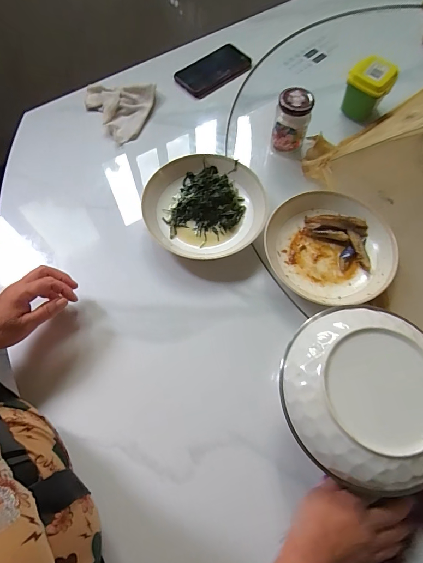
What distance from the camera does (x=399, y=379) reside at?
13.72 inches

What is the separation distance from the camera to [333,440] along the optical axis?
1.081 feet

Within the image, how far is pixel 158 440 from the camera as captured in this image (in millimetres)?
422

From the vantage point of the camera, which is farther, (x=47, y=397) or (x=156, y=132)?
(x=156, y=132)

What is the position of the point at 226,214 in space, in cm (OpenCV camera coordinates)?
(2.5, -11.0, 54.7)

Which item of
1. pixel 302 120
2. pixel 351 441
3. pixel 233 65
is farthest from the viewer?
pixel 233 65

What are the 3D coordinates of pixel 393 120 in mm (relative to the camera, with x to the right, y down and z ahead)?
(337, -299, 621)

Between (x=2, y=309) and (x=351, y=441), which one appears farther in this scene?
(x=2, y=309)

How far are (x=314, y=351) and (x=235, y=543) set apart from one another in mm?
245

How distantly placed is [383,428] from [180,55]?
2.620ft

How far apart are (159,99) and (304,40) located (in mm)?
403

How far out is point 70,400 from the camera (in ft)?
1.430

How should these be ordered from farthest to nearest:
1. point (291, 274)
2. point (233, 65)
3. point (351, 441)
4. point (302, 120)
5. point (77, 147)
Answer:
point (233, 65), point (77, 147), point (302, 120), point (291, 274), point (351, 441)

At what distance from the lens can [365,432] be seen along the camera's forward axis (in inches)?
12.86

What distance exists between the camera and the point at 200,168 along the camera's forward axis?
23.00 inches

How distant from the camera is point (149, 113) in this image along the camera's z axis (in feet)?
2.184

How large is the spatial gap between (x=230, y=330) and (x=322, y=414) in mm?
184

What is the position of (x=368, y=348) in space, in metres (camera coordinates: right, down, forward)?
(0.176, 0.076, 0.364)

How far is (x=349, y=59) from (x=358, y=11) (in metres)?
0.241

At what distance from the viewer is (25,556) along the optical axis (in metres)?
0.159

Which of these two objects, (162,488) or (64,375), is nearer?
(162,488)

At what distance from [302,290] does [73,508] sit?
382mm

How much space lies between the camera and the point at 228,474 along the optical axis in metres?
0.404
